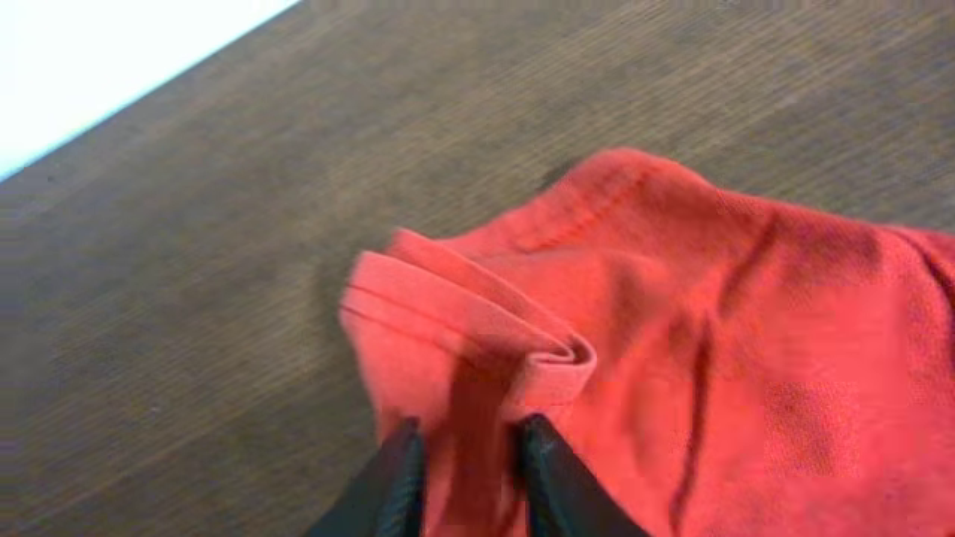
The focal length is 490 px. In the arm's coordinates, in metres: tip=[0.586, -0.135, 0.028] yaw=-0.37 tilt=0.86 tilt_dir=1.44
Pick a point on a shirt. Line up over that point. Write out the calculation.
Shirt: pixel (470, 434)
Going straight down, the gripper lands at: (485, 442)
Error right in the picture ~ -0.004 m
Error up in the picture ~ 0.002 m
Picture right, in the arm's axes = (cos(yaw), sin(yaw)) = (cos(-0.37), sin(-0.37)) = (0.932, -0.362)
Picture up, in the arm's axes = (-sin(yaw), cos(yaw)) = (0.362, 0.932)
Move = error right * picture right + error up * picture up = -0.004 * (0.932, -0.362) + 0.002 * (0.362, 0.932) = (-0.003, 0.003) m
Goal = tip + move = (0.586, -0.135) + (-0.003, 0.003) = (0.583, -0.132) m
Distance to move = sqrt((-0.003)**2 + 0.003**2) = 0.004 m
Already lined up (within 0.02 m)? 0.004 < 0.02, so yes
